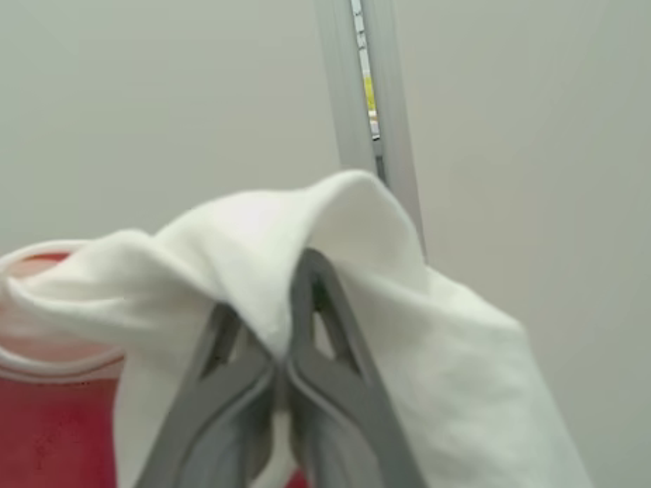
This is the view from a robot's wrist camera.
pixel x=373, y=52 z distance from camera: 554 mm
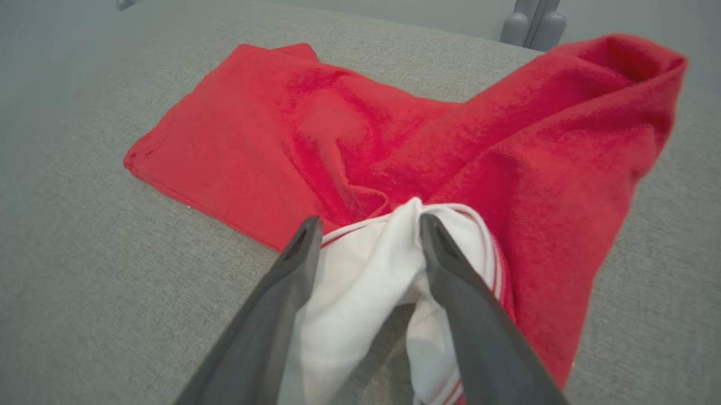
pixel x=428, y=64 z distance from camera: 236 mm
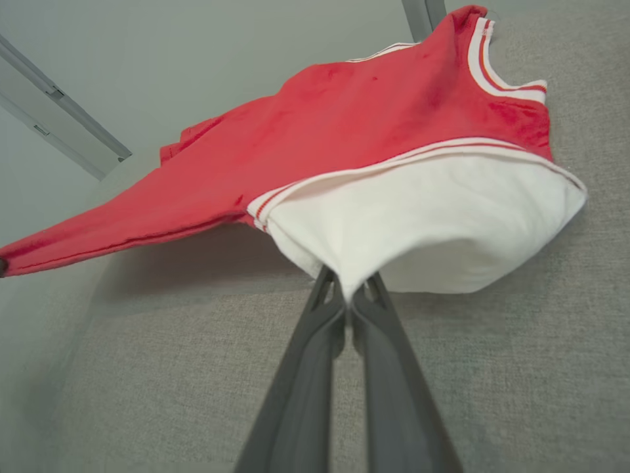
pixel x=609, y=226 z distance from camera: 131 mm
